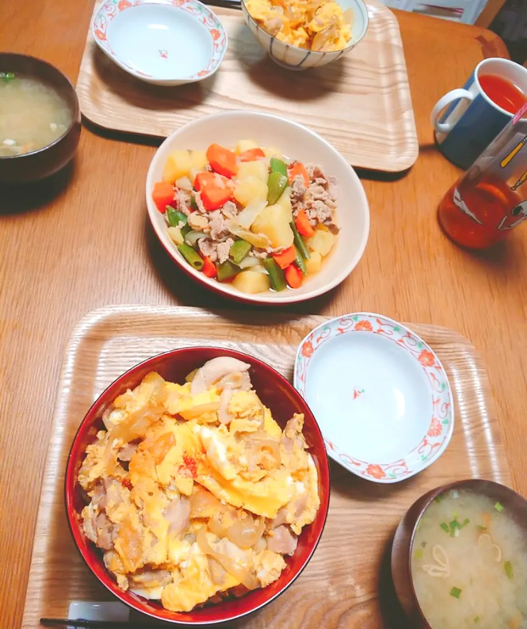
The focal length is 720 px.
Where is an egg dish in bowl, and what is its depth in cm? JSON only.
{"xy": [198, 486], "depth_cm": 42.2}
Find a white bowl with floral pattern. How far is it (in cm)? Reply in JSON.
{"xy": [376, 395], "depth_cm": 52.3}
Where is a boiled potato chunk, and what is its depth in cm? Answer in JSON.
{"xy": [274, 226], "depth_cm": 53.7}
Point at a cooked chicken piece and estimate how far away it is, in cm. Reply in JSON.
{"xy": [215, 372], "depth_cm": 44.7}
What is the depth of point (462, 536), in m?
0.457
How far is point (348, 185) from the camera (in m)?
0.578
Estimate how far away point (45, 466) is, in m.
0.453
